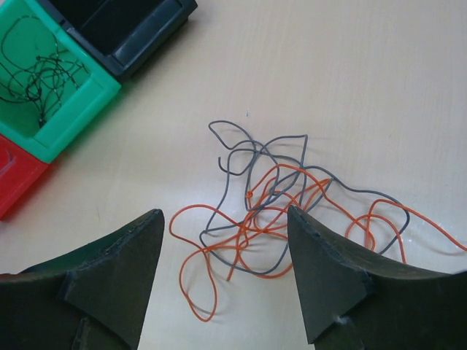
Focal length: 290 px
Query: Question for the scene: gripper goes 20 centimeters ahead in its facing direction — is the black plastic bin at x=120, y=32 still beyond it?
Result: Yes
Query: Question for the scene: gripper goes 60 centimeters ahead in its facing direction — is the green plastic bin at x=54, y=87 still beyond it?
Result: No
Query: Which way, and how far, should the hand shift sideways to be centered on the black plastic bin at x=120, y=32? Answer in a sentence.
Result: Relative to the jaws, the side-to-side position of the black plastic bin at x=120, y=32 is 5.6 inches to the left.
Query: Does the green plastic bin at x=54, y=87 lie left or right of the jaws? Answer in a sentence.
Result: To reach the green plastic bin at x=54, y=87, the hand has to go left.
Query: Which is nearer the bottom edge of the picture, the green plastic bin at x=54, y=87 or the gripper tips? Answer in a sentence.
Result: The gripper tips are closer to the bottom edge than the green plastic bin at x=54, y=87.
